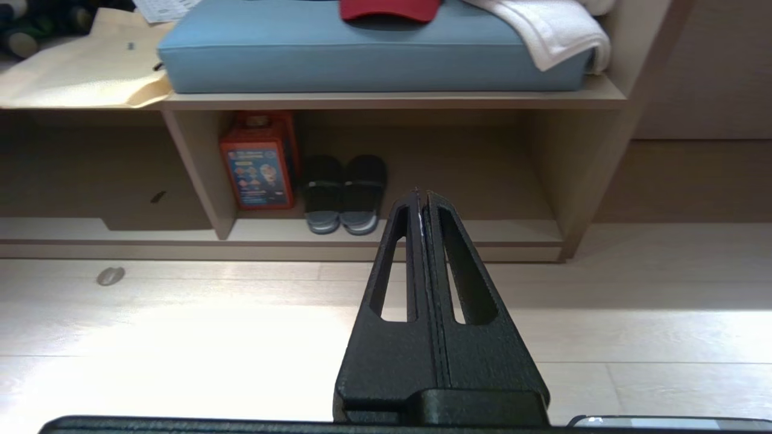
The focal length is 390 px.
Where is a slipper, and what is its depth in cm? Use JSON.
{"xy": [365, 167], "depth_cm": 105.1}
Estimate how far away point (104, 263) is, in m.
0.96
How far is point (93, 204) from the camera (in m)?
1.00
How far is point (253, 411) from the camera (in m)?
0.71
